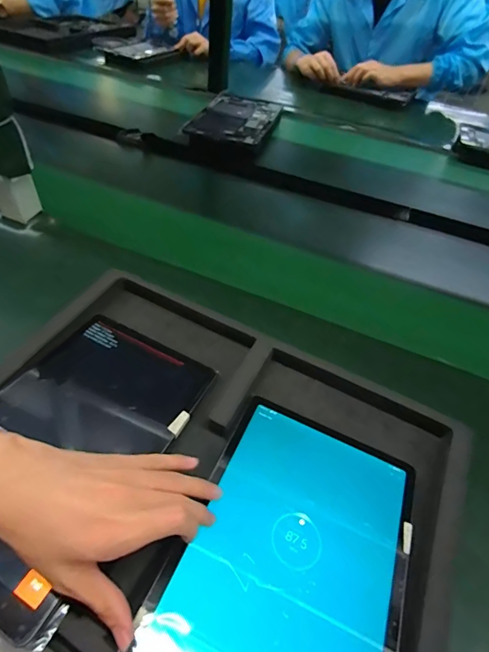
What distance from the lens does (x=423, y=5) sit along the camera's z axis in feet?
3.34

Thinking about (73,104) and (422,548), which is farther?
(73,104)

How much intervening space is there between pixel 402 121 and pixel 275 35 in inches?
22.81

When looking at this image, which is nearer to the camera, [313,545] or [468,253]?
[313,545]

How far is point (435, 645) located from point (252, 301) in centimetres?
36.4

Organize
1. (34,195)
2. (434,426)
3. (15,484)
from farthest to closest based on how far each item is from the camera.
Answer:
1. (34,195)
2. (434,426)
3. (15,484)

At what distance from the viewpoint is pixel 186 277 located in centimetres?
53.1

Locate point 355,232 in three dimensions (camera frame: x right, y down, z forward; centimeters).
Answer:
(20.4, -17.4, 70.8)

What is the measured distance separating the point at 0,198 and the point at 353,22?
117.6 centimetres

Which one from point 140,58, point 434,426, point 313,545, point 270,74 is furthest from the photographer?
point 270,74

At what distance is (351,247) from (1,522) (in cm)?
65.1

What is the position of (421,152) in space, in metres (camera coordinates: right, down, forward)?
(0.425, -0.420, 0.913)

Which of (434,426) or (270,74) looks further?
(270,74)

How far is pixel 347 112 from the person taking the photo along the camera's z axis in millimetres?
1118

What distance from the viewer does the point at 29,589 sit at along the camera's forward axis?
26.6 cm

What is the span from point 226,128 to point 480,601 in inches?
33.17

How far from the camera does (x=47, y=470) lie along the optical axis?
245 mm

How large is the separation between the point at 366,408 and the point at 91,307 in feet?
1.06

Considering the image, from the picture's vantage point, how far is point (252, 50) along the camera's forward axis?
1.23m

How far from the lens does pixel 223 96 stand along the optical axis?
35.56 inches

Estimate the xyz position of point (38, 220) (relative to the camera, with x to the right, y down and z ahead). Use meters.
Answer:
(-0.310, -0.160, 0.556)

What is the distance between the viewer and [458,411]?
1.429ft

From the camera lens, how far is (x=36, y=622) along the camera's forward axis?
255 millimetres
